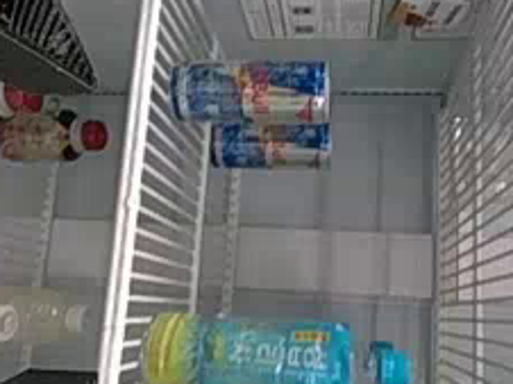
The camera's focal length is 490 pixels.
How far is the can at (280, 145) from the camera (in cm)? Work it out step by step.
Actual size ≈ 12.7 cm
Edge pixels: (212, 145), (330, 145)
Size in the image = 330 - 212 = 118 px
Distance = focal length * actual size / size in the image = 490 * 12.7 / 118 = 52.7 cm
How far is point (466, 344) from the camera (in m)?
0.542
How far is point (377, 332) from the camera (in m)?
0.656
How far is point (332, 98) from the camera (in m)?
0.697
